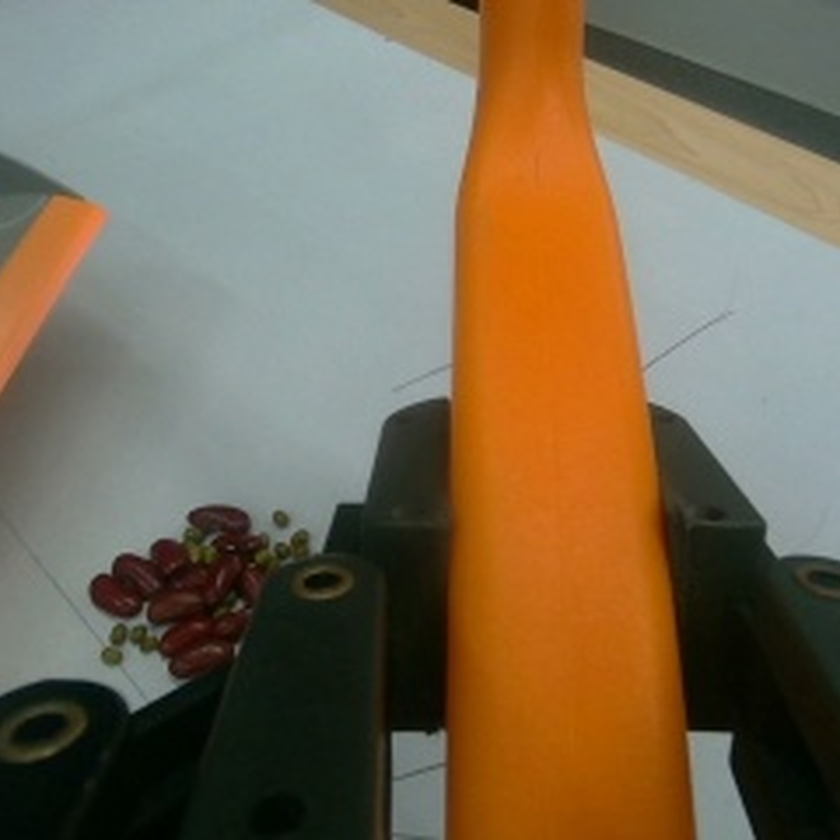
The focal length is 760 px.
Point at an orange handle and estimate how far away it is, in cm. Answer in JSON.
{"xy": [568, 747], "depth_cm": 6.8}
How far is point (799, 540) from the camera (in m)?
0.225
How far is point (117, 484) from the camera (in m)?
0.232
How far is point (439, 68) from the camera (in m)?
0.404
